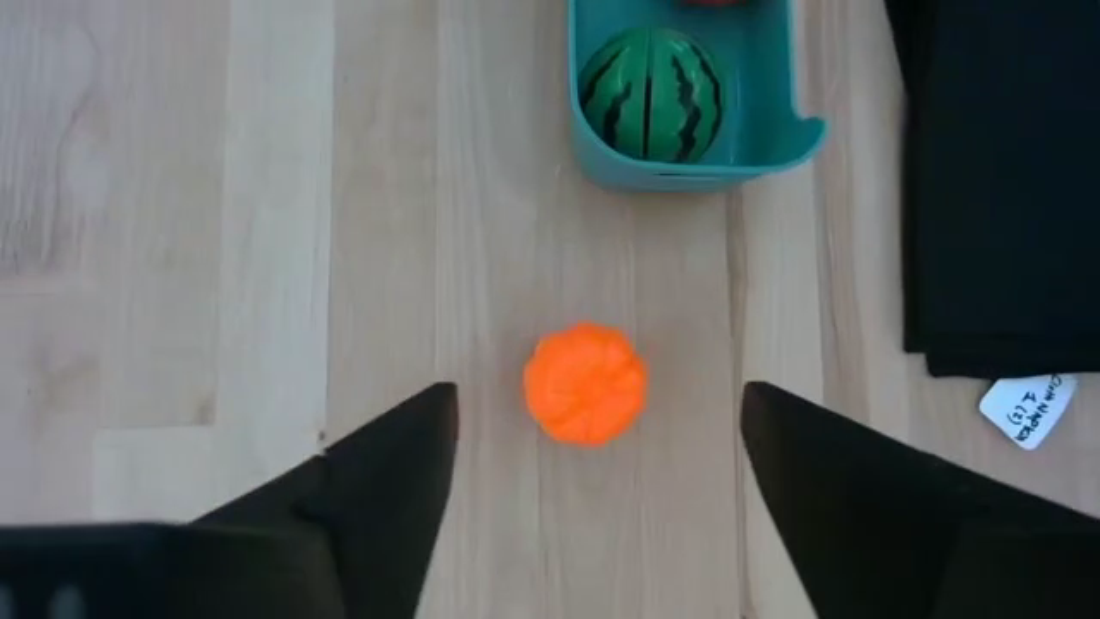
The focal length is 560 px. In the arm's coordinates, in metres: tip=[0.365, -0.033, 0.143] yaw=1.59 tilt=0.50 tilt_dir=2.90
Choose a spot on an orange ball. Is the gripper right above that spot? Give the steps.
Orange ball: at (585, 382)
Spot straight below the gripper: (540, 400)
Gap right in the picture ≈ 0.017 m
Gap up in the picture ≈ 0.008 m
Picture right, in the arm's axes = (cos(yaw), sin(yaw)) = (cos(1.59), sin(1.59)) = (-0.019, 1.000)
Picture up, in the arm's axes = (-sin(yaw), cos(yaw)) = (-1.000, -0.019)
Move = gap right × picture right + gap up × picture up = 0.017 × (-0.019, 1.000) + 0.008 × (-1.000, -0.019) = (-0.008, 0.017) m
Goal = tip + move = (0.365, -0.033) + (-0.008, 0.017) = (0.357, -0.016) m
Length of the move = √((-0.008)² + 0.017²) = 0.019 m
Lined up (within 0.02 m)? 0.019 < 0.02, so yes
